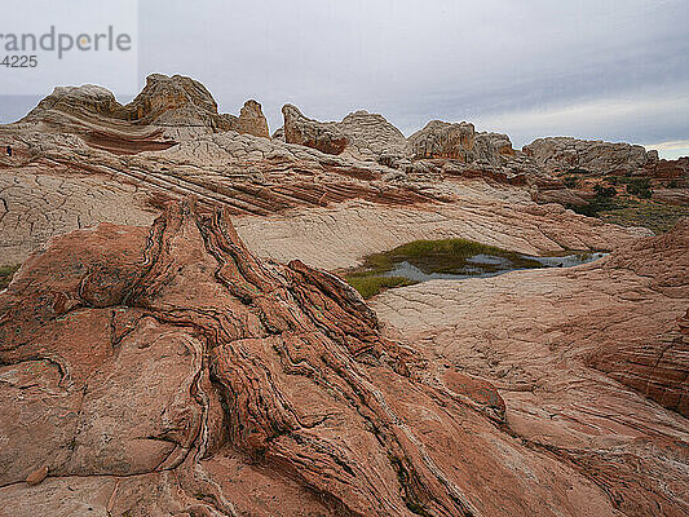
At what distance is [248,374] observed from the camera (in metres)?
3.76

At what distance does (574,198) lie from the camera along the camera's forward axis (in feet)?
140

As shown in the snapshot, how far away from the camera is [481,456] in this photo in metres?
3.93

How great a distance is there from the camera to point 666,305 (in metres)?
8.15

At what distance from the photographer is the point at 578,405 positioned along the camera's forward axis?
6.13 m

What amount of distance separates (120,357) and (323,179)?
26.0 metres

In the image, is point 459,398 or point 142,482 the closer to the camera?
point 142,482

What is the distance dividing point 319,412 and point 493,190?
1610 inches

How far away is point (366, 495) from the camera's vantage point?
111 inches

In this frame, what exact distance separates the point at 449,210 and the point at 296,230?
14.2 metres

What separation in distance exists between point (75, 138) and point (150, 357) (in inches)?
1311

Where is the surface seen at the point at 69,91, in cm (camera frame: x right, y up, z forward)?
(-3057, 1857, 3542)

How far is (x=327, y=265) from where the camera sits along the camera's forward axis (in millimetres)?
19911

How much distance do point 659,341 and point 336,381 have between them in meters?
6.26

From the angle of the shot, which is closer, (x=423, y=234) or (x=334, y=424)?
(x=334, y=424)

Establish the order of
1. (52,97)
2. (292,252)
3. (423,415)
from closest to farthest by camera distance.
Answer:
1. (423,415)
2. (292,252)
3. (52,97)

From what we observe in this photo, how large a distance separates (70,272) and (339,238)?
18854 mm

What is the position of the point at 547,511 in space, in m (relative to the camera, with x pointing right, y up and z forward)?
(2.05, -2.56, 3.45)

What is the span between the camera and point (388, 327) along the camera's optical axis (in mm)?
7031

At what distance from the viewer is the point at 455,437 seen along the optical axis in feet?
13.4

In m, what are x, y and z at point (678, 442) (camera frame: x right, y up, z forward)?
(4.58, -2.54, 4.77)

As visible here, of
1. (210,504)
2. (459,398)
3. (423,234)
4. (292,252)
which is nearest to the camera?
(210,504)
